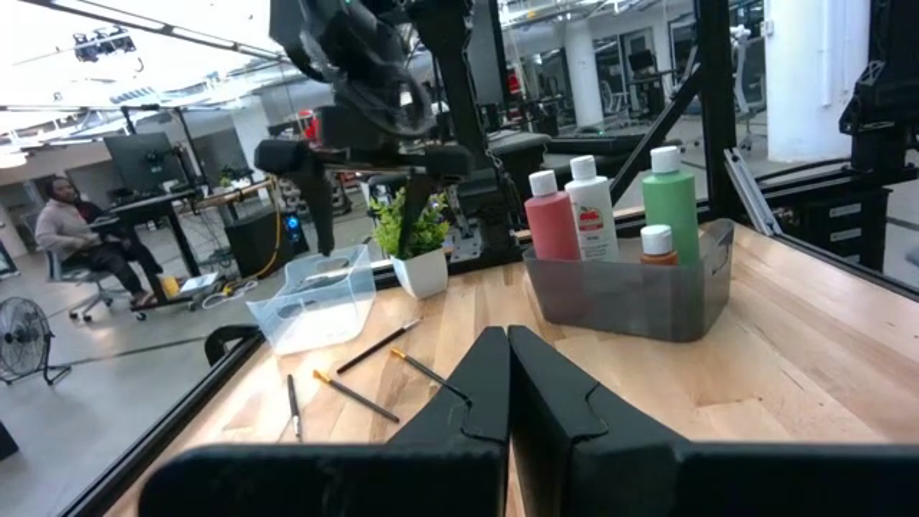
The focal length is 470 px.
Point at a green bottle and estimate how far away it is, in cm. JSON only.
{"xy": [668, 187], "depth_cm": 45.9}
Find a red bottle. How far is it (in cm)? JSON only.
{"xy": [550, 216], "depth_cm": 50.2}
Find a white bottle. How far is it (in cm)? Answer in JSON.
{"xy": [589, 187], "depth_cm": 52.7}
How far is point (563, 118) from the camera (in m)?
4.261
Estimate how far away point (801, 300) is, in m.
0.459
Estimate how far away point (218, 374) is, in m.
0.584
